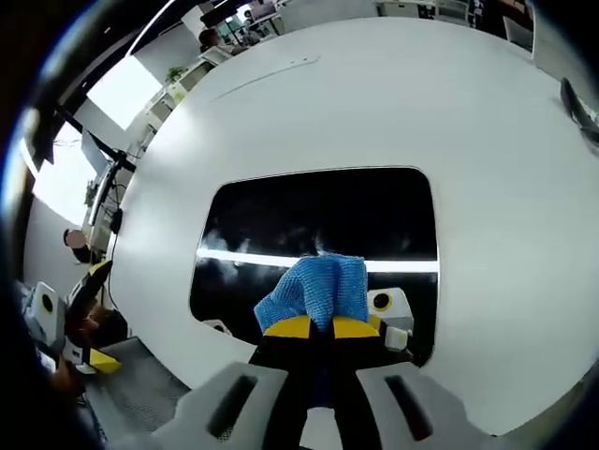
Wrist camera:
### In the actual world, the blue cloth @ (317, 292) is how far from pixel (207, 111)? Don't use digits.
fifty-two centimetres

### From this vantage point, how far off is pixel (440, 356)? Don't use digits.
ten centimetres

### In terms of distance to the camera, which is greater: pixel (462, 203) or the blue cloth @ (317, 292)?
pixel (462, 203)

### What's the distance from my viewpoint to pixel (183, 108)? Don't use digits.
fifty-five centimetres

